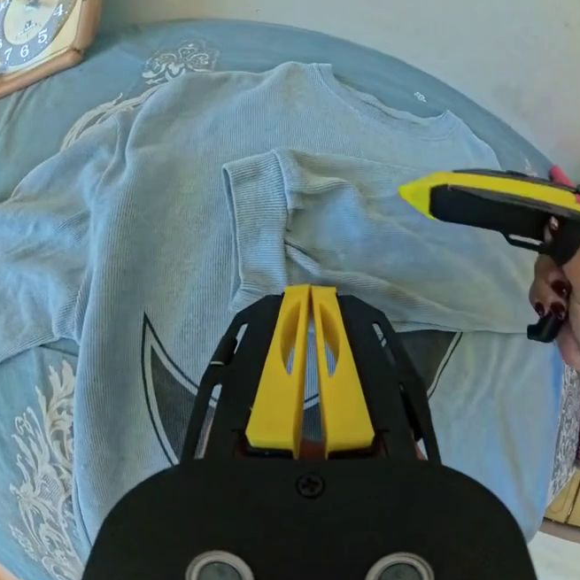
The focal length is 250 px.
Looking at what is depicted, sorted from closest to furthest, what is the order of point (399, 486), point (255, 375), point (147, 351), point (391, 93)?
point (399, 486) → point (255, 375) → point (147, 351) → point (391, 93)

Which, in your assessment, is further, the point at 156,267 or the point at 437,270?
the point at 437,270

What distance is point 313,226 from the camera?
217 millimetres

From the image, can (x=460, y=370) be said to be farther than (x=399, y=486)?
Yes

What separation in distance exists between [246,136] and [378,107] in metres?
0.210

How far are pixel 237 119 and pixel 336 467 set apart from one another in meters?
0.297

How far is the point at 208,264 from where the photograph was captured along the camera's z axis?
19.3cm

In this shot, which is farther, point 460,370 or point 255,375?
point 460,370

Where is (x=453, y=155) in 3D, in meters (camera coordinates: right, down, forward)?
(0.252, -0.215, 0.302)

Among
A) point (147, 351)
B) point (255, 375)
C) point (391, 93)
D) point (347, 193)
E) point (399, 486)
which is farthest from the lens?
point (391, 93)

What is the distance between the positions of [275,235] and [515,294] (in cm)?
37.8

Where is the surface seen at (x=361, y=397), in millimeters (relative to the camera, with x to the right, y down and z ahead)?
(22, 33, 69)

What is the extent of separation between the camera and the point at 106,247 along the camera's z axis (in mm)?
168

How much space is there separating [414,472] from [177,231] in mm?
214

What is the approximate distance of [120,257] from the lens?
0.171 meters

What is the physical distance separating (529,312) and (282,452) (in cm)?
46.1

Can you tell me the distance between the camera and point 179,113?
21.5 cm

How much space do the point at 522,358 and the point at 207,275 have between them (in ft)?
1.436

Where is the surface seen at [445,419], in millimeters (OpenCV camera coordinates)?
(168, 142, 214)

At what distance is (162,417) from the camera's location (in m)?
0.161

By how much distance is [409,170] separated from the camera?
26.6 centimetres

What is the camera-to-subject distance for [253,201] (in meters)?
0.199

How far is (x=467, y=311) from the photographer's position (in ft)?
0.817
